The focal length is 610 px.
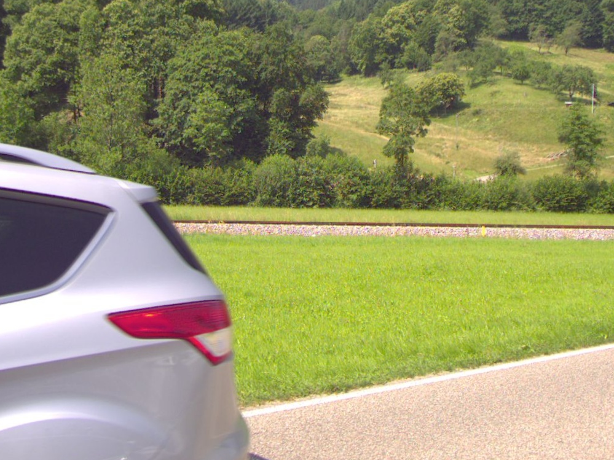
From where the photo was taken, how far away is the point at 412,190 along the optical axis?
238ft

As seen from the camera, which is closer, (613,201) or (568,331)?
(568,331)

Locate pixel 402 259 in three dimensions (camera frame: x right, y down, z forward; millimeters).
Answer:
(3005, 894, 20200)

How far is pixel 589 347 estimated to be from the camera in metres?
7.38

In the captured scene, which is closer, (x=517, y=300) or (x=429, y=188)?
(x=517, y=300)

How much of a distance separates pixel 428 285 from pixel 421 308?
3076 millimetres

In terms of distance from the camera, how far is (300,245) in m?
2.28

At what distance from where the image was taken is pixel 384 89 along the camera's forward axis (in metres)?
73.3

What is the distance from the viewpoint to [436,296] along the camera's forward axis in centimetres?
1373

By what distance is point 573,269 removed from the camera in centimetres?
1861

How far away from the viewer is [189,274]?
6.33 feet

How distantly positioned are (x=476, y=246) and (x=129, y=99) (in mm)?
48485

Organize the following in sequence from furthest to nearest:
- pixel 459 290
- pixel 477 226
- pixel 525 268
pixel 477 226
pixel 525 268
pixel 459 290

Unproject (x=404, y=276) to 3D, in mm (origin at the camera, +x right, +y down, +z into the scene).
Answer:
(2527, 1172, 16572)

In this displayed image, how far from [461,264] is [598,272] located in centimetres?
378

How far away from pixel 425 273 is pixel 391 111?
56.6m

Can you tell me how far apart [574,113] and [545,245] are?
5315 centimetres

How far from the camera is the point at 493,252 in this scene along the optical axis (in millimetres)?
22666

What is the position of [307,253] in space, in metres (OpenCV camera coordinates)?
(0.00, 0.08, 2.21)

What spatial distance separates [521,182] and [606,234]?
40.3 meters

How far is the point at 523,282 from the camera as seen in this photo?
627 inches

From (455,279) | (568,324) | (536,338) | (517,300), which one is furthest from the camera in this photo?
(455,279)

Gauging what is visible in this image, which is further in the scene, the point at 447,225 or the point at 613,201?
the point at 613,201
